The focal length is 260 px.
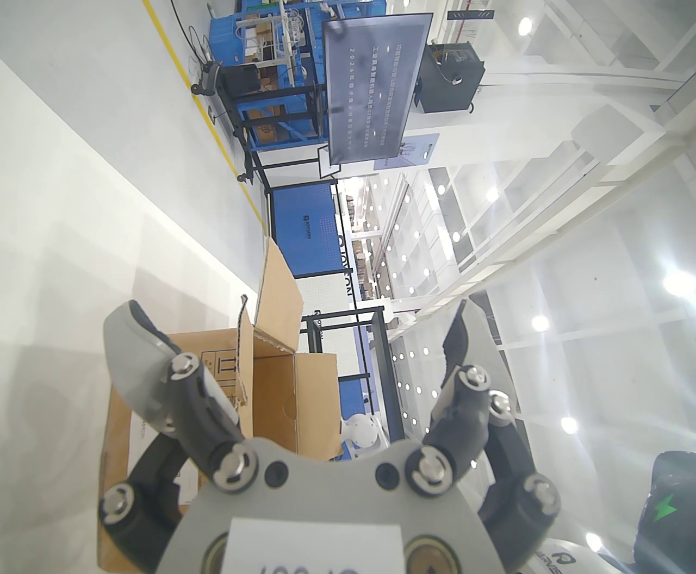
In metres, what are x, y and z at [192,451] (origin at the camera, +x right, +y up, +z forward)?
(-0.037, -0.043, 0.067)

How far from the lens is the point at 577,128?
3.084 metres

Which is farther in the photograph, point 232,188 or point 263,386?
point 232,188

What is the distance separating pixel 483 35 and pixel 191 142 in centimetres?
384.4

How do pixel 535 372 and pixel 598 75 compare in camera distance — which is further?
pixel 535 372

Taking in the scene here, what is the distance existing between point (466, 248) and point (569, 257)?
167.5 cm

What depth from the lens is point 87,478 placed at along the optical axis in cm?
21.7

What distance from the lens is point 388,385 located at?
116.6 cm

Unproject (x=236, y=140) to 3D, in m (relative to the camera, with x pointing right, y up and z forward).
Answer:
(-1.083, 1.695, 2.865)

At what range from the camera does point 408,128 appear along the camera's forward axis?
2.984m

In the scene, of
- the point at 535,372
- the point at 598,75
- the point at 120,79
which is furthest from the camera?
the point at 535,372

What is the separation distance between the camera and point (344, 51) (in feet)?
6.516

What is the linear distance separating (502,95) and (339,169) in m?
2.154

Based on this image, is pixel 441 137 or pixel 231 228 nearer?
pixel 231 228

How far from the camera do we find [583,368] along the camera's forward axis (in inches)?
157.53

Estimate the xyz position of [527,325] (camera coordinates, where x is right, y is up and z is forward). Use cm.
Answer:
(341.2, -58.9, 444.6)

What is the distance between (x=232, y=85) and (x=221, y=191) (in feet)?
2.984

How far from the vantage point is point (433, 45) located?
2.492 meters

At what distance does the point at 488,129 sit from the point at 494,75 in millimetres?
650

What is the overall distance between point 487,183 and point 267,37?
404.1 centimetres

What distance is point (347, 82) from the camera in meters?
2.203

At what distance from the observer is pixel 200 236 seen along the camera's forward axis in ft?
6.037

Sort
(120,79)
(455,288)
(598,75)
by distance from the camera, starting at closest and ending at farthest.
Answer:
(120,79) → (598,75) → (455,288)
